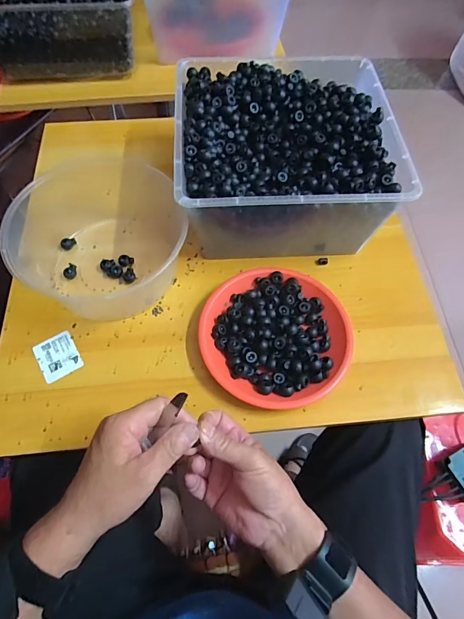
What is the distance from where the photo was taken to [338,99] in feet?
1.751

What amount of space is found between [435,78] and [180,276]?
62.76 inches

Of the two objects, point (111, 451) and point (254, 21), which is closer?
point (111, 451)

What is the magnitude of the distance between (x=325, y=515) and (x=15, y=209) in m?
0.550

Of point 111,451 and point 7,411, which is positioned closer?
point 111,451

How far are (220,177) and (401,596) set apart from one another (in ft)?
1.745

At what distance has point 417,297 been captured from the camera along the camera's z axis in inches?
21.49

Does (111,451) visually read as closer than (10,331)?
Yes

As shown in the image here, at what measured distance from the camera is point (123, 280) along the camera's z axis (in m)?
0.555

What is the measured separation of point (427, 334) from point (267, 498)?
0.323 meters

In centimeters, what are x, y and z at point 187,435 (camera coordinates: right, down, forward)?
(-3.9, 11.1, 33.9)

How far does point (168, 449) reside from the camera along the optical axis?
32.6 cm

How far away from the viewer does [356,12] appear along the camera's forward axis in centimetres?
215.8

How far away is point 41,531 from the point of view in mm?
301

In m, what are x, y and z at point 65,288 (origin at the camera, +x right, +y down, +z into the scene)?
(-0.238, -0.030, 0.549)

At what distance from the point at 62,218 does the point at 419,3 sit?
2.153 metres

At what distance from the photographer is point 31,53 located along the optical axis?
0.697 meters

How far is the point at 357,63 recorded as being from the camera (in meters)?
0.583

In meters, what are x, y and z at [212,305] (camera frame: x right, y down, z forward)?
(-0.026, -0.006, 0.516)

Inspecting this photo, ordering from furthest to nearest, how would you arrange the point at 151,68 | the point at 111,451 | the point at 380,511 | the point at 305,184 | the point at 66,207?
the point at 151,68 → the point at 66,207 → the point at 305,184 → the point at 380,511 → the point at 111,451

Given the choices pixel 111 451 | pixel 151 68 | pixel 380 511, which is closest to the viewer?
pixel 111 451

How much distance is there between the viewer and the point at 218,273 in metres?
0.567

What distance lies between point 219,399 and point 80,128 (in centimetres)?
56.0
